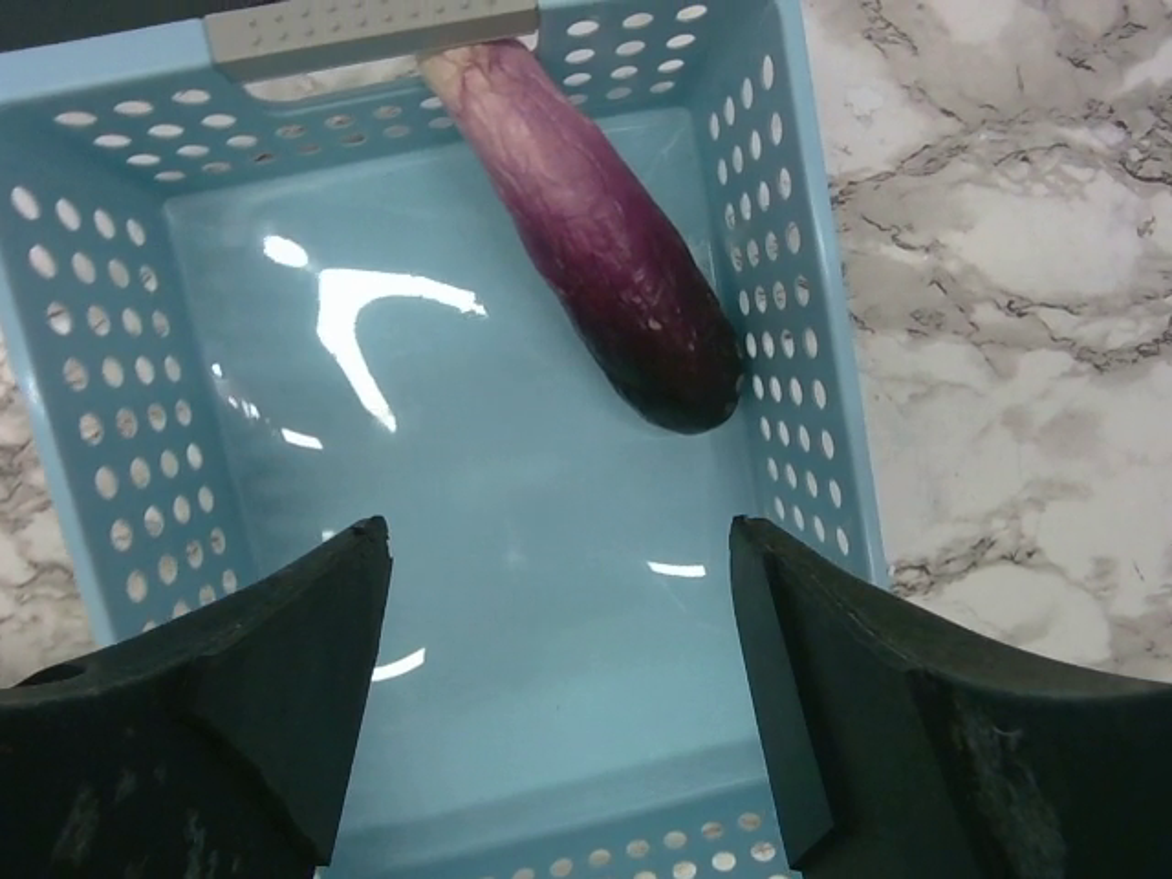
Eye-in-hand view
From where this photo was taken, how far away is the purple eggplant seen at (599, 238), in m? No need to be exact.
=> 0.20 metres
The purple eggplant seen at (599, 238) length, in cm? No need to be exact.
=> 13 centimetres
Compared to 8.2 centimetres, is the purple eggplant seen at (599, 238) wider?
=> No
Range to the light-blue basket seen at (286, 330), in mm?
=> 257 millimetres
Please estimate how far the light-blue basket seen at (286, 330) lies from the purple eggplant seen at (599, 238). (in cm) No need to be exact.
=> 13 centimetres
